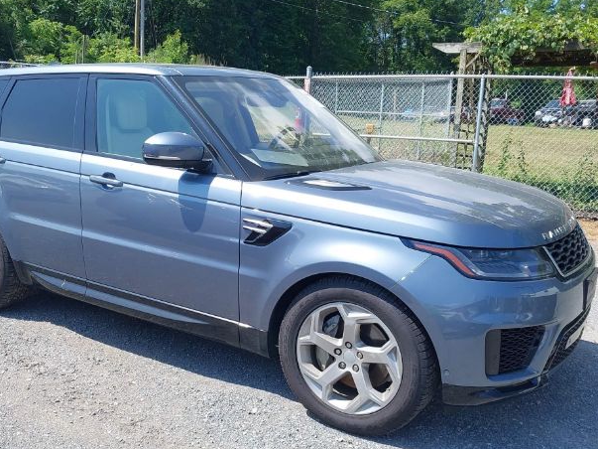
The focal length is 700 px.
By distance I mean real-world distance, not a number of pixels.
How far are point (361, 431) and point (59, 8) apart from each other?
1913 inches

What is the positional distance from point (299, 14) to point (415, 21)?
1863 cm

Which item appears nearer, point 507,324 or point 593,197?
point 507,324

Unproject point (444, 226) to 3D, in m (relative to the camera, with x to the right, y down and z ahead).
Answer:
(0.69, 0.01, 3.40)

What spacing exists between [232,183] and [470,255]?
1349 millimetres

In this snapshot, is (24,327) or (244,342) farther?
(24,327)

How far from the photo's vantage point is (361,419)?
11.7 ft

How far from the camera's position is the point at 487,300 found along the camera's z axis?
3.30 m

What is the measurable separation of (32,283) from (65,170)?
3.16ft

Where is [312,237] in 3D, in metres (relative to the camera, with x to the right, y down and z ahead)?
(0.07, 0.07, 3.61)

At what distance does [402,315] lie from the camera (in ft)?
11.1

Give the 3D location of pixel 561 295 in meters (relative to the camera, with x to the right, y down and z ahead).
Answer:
(1.28, 0.35, 3.52)

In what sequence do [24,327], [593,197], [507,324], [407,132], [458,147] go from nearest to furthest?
[507,324] → [24,327] → [593,197] → [458,147] → [407,132]

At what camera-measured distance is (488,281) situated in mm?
3325

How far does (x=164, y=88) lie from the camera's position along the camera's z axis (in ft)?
14.0

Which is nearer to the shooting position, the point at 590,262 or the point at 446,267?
the point at 446,267

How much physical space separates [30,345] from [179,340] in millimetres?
1010

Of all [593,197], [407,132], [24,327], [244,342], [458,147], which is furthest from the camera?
[407,132]

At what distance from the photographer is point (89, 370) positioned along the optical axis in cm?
432

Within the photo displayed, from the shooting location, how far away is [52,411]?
12.3 feet

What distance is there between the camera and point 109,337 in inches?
192

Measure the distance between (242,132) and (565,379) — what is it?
2.50 m

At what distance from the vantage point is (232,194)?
3.88m
